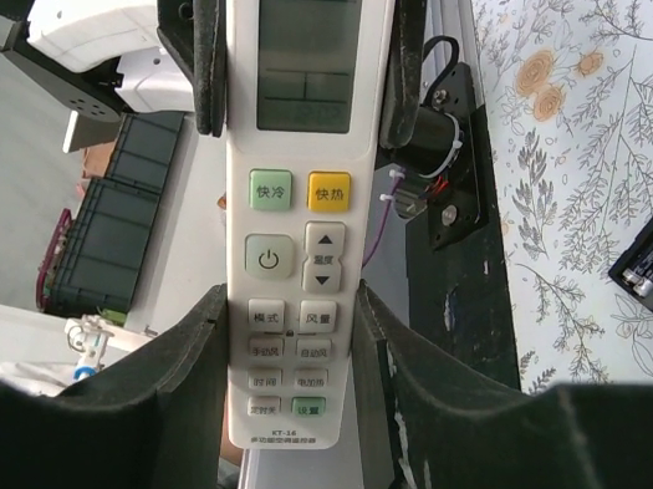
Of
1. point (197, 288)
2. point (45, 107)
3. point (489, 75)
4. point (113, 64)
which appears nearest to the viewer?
point (113, 64)

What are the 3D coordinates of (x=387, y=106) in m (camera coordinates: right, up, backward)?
(0.014, 0.031, -0.109)

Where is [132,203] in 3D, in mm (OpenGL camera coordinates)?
(-942, 199, -2314)

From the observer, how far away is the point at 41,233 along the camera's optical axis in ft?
7.540

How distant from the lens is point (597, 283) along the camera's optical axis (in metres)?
0.305

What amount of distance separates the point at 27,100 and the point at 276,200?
2985 millimetres

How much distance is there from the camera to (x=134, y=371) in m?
0.080

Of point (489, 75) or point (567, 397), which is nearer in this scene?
point (567, 397)

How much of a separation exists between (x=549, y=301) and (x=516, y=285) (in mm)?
32

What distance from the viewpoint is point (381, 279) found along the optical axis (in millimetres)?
544

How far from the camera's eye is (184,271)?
237.8 cm

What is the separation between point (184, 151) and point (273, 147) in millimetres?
2687

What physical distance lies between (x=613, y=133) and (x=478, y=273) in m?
0.143

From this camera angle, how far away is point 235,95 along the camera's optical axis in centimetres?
10.6

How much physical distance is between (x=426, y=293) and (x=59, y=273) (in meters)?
2.010

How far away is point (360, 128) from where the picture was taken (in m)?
0.111

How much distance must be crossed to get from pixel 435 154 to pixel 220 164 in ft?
7.801

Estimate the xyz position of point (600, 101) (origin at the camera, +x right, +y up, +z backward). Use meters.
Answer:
(0.187, 0.098, -0.341)

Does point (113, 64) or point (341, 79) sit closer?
point (341, 79)

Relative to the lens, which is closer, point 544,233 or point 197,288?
point 544,233

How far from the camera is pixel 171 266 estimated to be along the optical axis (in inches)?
92.68

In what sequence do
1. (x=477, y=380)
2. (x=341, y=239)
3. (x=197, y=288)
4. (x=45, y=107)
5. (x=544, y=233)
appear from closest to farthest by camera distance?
(x=477, y=380) → (x=341, y=239) → (x=544, y=233) → (x=197, y=288) → (x=45, y=107)

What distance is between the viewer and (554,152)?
14.42 inches
